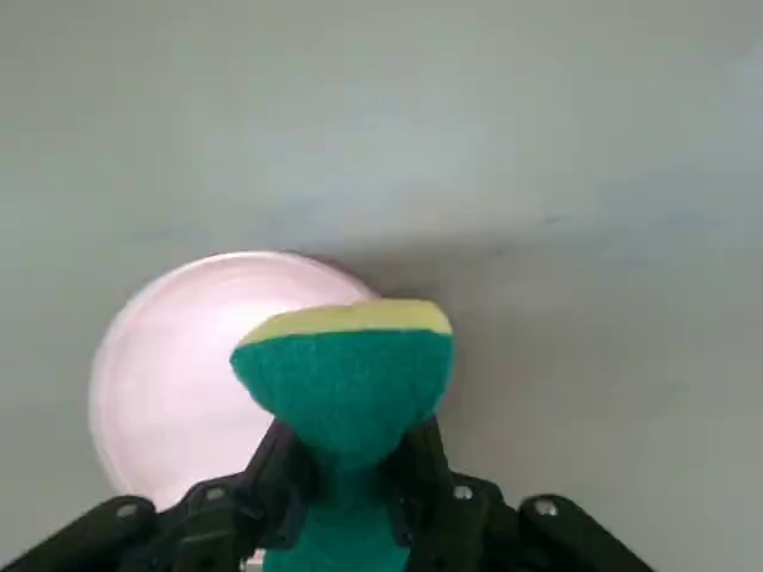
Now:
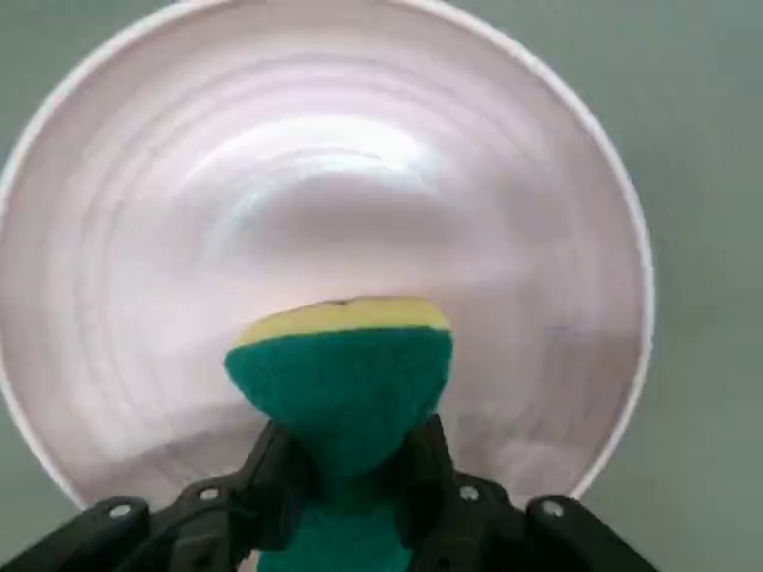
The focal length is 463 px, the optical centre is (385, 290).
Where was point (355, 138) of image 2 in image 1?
[281, 308]
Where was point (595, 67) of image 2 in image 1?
[403, 287]
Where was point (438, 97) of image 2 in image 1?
[320, 296]
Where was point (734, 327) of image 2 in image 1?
[481, 426]
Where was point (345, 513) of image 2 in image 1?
moved
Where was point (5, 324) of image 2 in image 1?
[93, 382]
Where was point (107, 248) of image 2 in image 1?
[149, 347]
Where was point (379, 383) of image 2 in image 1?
moved
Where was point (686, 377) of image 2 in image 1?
[455, 451]
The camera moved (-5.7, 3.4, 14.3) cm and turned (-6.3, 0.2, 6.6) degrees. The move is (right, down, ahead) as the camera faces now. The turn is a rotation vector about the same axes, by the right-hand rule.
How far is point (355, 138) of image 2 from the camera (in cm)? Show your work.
In image 1: (281, 308)
Lens distortion: small
Corrected for the turn = (281, 308) rotated by (6.3, -0.2, -6.6) degrees = (279, 269)
Parallax in y = 269 - 138 = 131 px
Pixels from centre = 269 - 290 = -21 px
Depth = (focal length * move down - pixels from centre * move ahead) / parallax = (463 * 3.4 - (-21) * 14.3) / 131 = (1574.2 - (-300.3)) / 131 = 1874.5 / 131 = 14.3 cm
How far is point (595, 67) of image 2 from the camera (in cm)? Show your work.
In image 1: (403, 287)
Lens distortion: small
Corrected for the turn = (403, 287) rotated by (6.3, -0.2, -6.6) degrees = (398, 234)
Parallax in x = 398 - 595 = -197 px
Pixels from centre = 398 - 385 = 13 px
Depth = (focal length * move right - pixels from centre * move ahead) / parallax = (463 * (-5.7) - 13 * 14.3) / (-197) = (-2639.1 - 185.9) / (-197) = -2825 / (-197) = 14.3 cm
